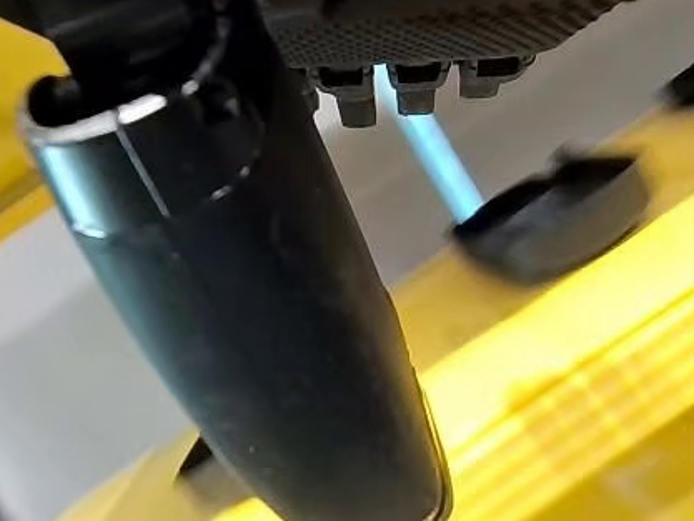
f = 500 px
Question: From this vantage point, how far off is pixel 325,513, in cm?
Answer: 10.0

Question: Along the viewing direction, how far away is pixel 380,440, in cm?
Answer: 9.2

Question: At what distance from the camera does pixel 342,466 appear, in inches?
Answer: 3.6

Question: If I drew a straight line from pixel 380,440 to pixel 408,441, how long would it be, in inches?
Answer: 0.3

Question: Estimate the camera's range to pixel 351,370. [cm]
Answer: 8.0

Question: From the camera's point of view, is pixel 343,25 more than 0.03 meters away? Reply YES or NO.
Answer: YES

